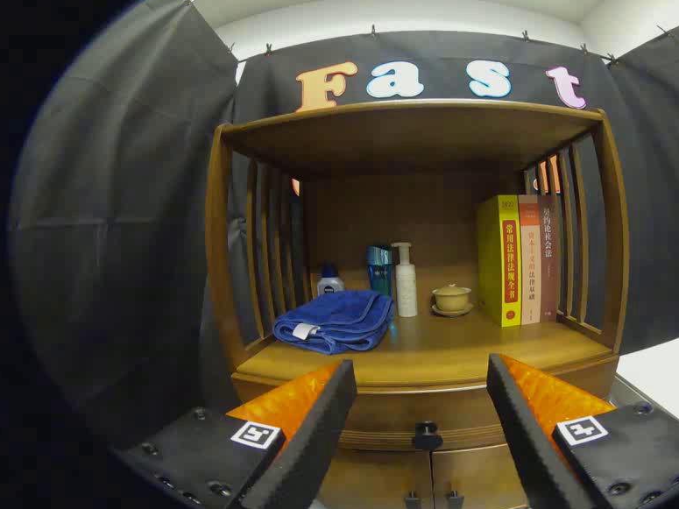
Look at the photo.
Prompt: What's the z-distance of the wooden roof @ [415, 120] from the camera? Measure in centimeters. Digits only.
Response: 36.9

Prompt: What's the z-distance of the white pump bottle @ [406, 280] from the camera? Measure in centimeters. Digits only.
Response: 61.5

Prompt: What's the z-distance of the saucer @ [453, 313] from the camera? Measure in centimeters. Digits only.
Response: 55.9

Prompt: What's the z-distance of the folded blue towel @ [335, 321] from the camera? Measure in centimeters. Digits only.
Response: 45.7

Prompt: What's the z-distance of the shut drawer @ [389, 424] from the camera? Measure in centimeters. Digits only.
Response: 31.8

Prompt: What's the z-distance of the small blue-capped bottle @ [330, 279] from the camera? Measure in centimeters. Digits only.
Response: 65.9

